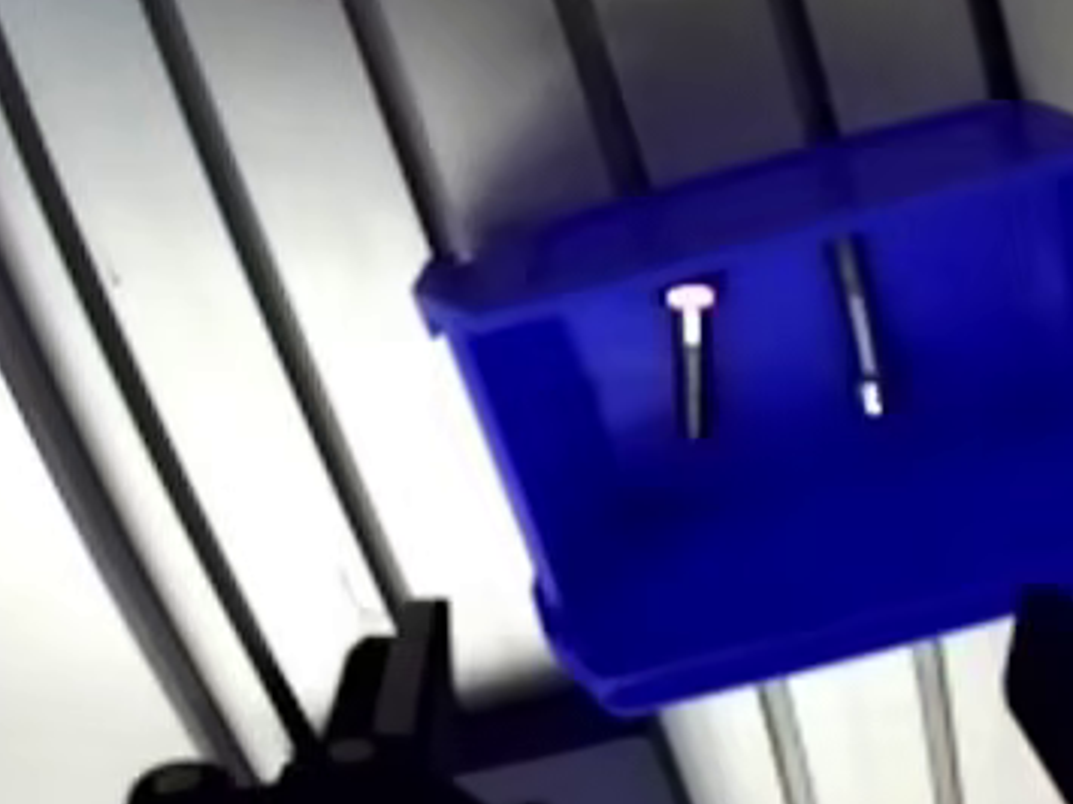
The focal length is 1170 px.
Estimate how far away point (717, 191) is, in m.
0.26
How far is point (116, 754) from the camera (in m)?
0.36
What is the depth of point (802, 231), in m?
0.21
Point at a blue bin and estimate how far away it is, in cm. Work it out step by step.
Position in the image: (790, 542)
Endpoints: (785, 159), (918, 640)
Size in the image = sqrt((918 - 785)**2 + (640 - 159)**2) = 499 px
True size ~ 11.6 cm
Depth = focal length * true size / size in the image = 1170 * 11.6 / 499 = 27.2 cm
